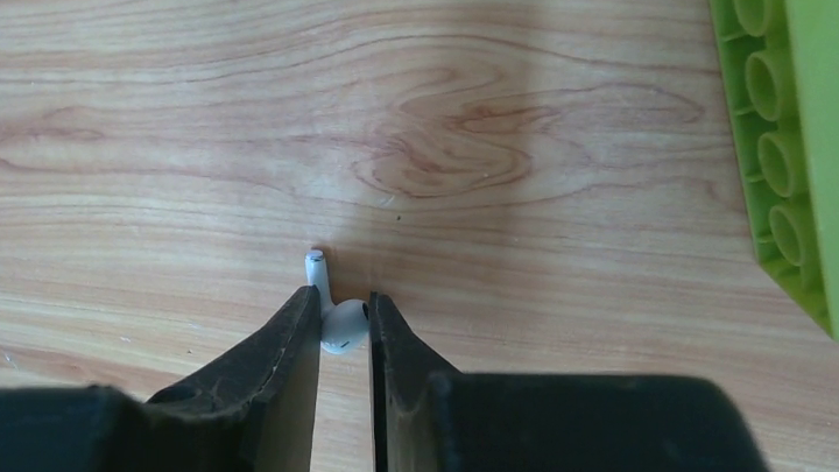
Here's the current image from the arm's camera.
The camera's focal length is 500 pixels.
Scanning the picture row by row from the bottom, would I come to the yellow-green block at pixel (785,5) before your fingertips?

no

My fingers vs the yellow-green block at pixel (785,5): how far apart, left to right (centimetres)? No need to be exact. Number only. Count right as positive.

7

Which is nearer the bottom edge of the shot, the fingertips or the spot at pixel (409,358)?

the spot at pixel (409,358)

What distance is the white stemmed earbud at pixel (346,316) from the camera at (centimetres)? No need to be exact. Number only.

15

